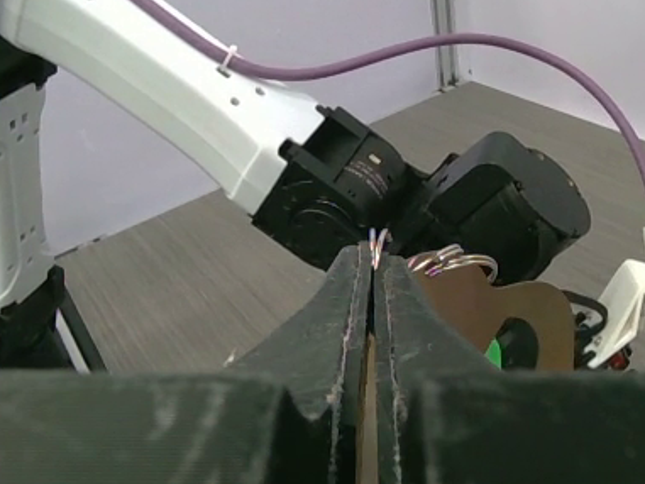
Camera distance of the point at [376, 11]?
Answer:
approx. 102.8 centimetres
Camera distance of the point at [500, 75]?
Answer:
approx. 105.7 centimetres
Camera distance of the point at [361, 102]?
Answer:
approx. 108.8 centimetres
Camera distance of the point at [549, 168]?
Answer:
approx. 33.1 centimetres
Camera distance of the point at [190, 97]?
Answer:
approx. 34.9 centimetres
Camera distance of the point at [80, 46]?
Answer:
approx. 35.7 centimetres
